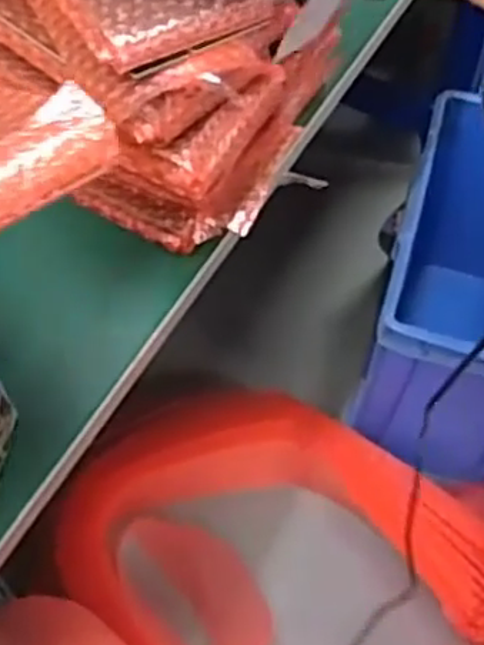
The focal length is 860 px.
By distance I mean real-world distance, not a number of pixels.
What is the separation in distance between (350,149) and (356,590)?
2.680ft

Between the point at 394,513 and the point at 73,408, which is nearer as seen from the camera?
the point at 73,408

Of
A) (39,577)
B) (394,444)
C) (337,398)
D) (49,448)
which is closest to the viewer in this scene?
(49,448)

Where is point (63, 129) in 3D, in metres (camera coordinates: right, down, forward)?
(-0.079, -0.086, 0.372)

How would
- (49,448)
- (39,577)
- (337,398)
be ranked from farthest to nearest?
(337,398) → (39,577) → (49,448)

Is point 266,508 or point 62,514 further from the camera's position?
point 266,508

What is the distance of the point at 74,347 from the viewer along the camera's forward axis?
53.3cm

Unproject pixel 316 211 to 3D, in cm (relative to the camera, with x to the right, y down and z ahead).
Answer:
(12.6, -19.1, 147.6)

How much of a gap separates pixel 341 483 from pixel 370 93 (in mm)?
726

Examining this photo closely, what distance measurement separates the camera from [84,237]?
22.93 inches

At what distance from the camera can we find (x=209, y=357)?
1473mm

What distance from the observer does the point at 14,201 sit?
349 millimetres

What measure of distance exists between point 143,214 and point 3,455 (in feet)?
0.602

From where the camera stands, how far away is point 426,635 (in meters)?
1.079

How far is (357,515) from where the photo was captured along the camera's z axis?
3.760ft

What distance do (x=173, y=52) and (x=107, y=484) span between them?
2.573 ft

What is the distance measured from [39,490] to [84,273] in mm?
153

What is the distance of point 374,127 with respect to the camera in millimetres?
1570

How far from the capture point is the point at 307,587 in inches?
44.88

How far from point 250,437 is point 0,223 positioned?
985 millimetres

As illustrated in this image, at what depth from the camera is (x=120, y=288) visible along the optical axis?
1.834 ft

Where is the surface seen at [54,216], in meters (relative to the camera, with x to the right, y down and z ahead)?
(-0.131, -0.075, 0.593)

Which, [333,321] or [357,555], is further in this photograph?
[333,321]
